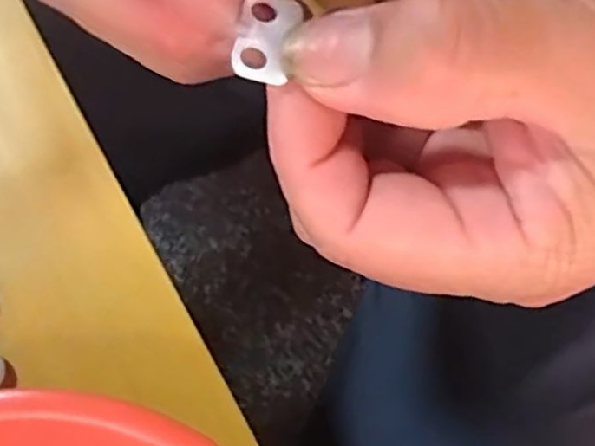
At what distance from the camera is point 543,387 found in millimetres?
279

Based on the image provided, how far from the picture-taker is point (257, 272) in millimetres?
773

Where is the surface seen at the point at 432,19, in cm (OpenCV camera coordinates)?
(2.3, -3.4, 11.6)

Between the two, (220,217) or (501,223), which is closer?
(501,223)

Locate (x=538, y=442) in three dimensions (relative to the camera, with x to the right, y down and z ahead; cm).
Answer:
(9.7, 8.9, 27.5)

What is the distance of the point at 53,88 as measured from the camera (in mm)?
247

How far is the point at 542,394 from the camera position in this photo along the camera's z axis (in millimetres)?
279

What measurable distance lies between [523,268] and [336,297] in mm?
642

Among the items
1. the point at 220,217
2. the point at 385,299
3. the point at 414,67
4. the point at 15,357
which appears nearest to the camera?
the point at 414,67

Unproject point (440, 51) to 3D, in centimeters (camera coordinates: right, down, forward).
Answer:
(2.4, -2.9, 11.5)

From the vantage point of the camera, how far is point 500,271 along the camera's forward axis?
12.9 cm

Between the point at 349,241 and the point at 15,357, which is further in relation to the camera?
the point at 15,357

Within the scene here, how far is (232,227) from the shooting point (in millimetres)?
788

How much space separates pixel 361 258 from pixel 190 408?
0.368ft

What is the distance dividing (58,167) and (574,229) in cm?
17.8

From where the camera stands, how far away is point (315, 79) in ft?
0.417

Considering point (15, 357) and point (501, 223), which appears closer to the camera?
point (501, 223)

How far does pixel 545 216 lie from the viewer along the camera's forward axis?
0.415ft

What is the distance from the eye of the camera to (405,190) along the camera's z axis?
13.1 cm

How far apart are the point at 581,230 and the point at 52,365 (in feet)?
0.553

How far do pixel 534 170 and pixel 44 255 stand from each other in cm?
16.7

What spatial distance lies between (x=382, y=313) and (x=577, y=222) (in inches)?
9.03

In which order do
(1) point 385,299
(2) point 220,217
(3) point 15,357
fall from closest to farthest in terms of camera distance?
(3) point 15,357 < (1) point 385,299 < (2) point 220,217
